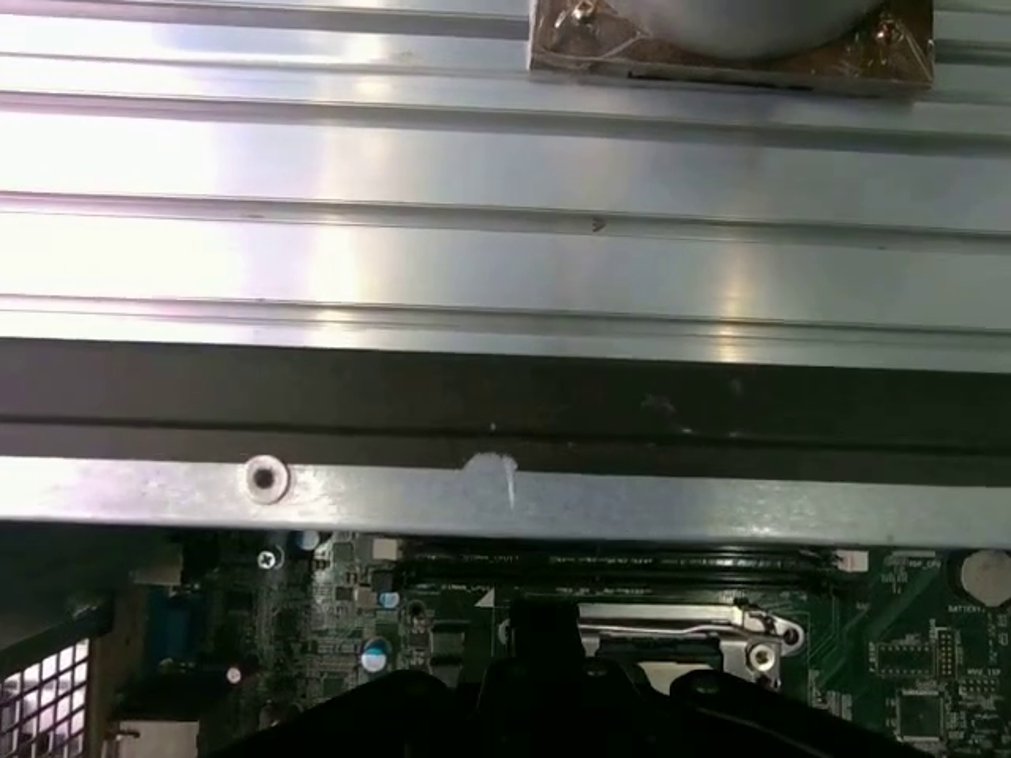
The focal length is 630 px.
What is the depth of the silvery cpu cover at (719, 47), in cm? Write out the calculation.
Real size ≈ 15.7 cm
Endpoints: (531, 47), (932, 47)
Apparent size = 932 - 531 = 401 px
Depth = focal length × real size / apparent size = 630 × 15.7 / 401 = 24.7 cm
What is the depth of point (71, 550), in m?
0.124
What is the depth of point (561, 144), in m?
0.247
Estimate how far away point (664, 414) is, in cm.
6.4
